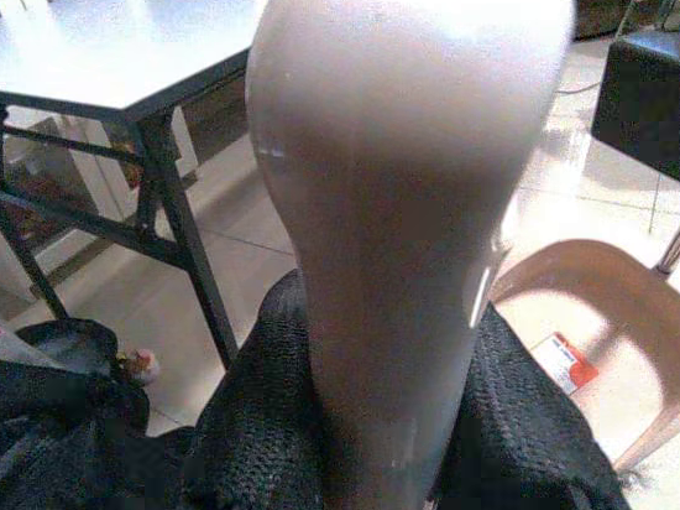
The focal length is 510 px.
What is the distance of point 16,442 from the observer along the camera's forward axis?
0.75 meters

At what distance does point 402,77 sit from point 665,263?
0.57 m

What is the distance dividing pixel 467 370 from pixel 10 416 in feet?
2.95

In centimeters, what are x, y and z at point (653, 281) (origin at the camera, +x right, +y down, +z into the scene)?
(32.8, 2.8, 53.3)

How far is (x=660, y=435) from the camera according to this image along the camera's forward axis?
1.601 feet

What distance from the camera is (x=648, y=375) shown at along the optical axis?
1.791ft

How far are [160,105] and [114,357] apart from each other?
675mm

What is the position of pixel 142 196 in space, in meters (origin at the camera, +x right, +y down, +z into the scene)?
(-0.242, -0.071, 0.611)

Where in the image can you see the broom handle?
(397, 209)

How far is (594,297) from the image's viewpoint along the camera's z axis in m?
0.59

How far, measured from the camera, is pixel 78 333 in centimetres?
98.1

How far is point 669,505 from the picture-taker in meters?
0.73

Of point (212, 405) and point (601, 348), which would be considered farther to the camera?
point (601, 348)

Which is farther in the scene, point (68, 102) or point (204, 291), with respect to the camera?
point (204, 291)

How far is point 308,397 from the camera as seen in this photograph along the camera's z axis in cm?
6.2

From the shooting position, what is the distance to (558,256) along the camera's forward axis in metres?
0.60

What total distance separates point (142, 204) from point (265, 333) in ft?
2.00

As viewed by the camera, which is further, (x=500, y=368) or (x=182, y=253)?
(x=182, y=253)
